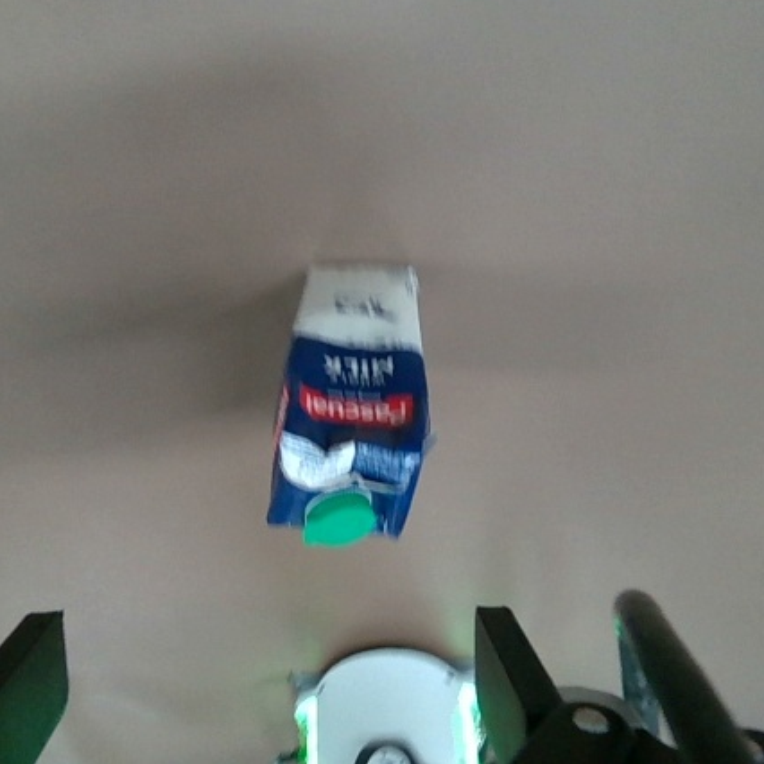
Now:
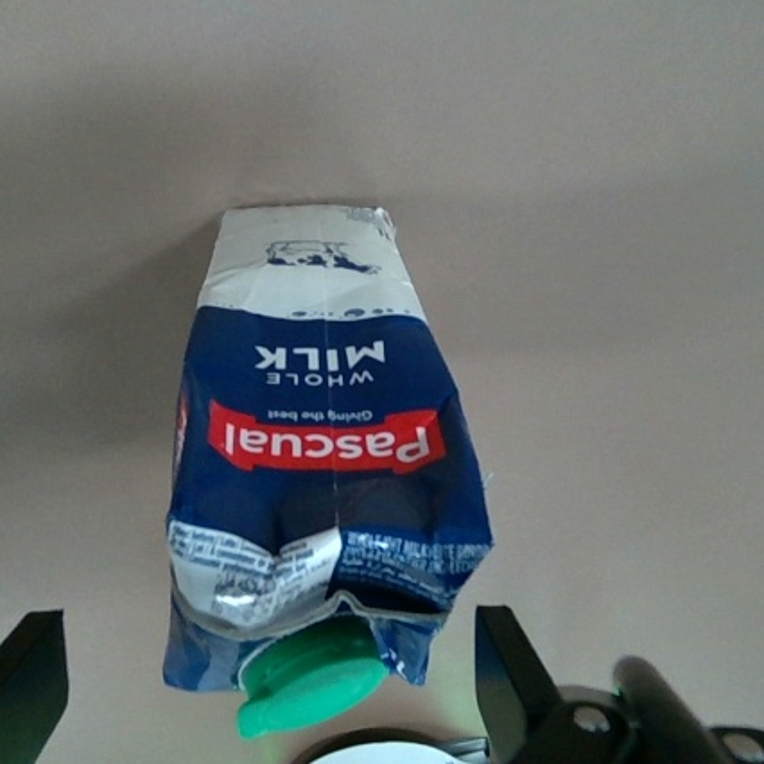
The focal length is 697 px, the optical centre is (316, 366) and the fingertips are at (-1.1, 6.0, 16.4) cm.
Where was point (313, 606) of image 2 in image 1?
[341, 477]
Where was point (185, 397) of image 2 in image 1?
[290, 381]
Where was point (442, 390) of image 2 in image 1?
[419, 387]
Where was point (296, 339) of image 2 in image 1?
[346, 353]
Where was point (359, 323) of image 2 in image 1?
[382, 347]
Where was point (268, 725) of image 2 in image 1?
[318, 538]
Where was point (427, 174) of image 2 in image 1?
[443, 249]
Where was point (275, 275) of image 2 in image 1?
[339, 314]
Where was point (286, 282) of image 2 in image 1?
[345, 319]
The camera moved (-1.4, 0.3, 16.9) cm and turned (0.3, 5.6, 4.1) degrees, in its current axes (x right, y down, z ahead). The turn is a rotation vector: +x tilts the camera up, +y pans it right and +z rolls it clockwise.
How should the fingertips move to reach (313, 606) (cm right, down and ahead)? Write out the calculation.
Match in image 1: (341, 477)
Lens distortion: small
Corrected for the turn = (341, 477) rotated by (-0.3, -5.6, -4.1) degrees = (281, 481)
Parallax in y = 481 - 606 = -125 px
Pixels from centre = 481 - 366 = 115 px
Depth = (focal length * move down - pixels from centre * move ahead) / parallax = (697 * 0.3 - 115 * 16.9) / (-125) = (209.1 - 1943.5) / (-125) = -1734.4 / (-125) = 13.9 cm
Right of the camera = (x - centre x) * depth / focal length = (313 - 316) * 13.9 / 697 = -0.1 cm
Down from the camera = (y - centre y) * depth / focal length = (606 - 366) * 13.9 / 697 = 4.8 cm
From the fingertips = (right, down, depth) - fingertips = (-0.1, 4.8, 13.9) - (-1.1, 6.0, 16.4) = (1.0, -1.2, -2.5) cm
If I closed now, would that point be between the fingertips? maybe
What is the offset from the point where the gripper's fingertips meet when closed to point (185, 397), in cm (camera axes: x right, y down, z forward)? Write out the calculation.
Match in image 1: (290, 381)
Lens distortion: small, but the parallax is too slight for a reliable depth
Depth by eye: about 17.7 cm
Right of the camera = (x - centre x) * depth / focal length = (185 - 316) * 17.7 / 697 = -3.3 cm
Down from the camera = (y - centre y) * depth / focal length = (397 - 366) * 17.7 / 697 = 0.8 cm
From the fingertips = (right, down, depth) - fingertips = (-3.3, 0.8, 17.7) - (-1.1, 6.0, 16.4) = (-2.2, -5.2, 1.3) cm
If I closed now, would that point be between the fingertips? no
